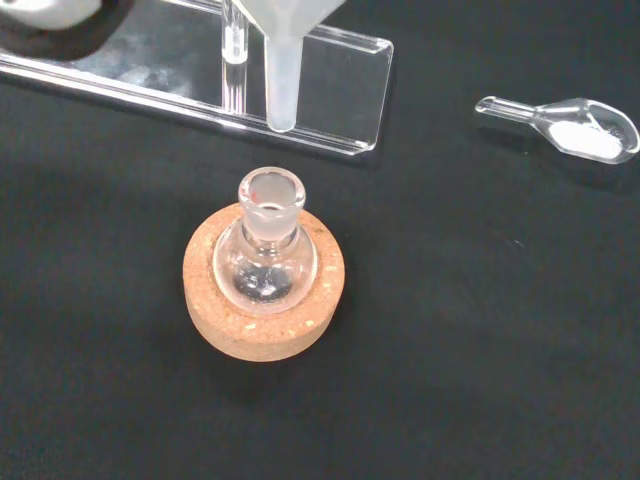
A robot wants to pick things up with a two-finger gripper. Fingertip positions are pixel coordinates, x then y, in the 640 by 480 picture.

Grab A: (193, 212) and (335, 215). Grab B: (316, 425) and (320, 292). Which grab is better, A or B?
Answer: A

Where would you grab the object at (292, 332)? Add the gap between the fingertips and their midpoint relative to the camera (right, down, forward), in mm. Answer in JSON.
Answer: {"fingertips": [[169, 268], [361, 215]], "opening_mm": 90, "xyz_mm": [-23, 0, 271]}

